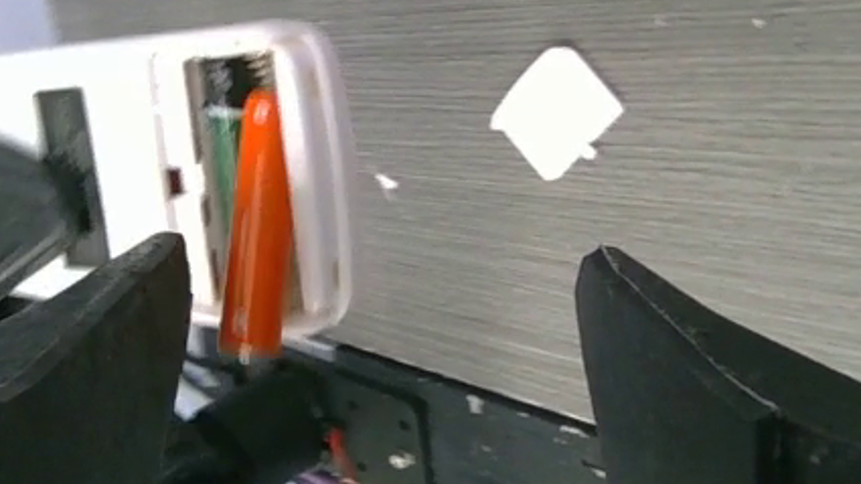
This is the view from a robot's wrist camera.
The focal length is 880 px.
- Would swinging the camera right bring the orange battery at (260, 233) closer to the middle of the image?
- no
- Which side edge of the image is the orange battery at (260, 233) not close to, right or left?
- right
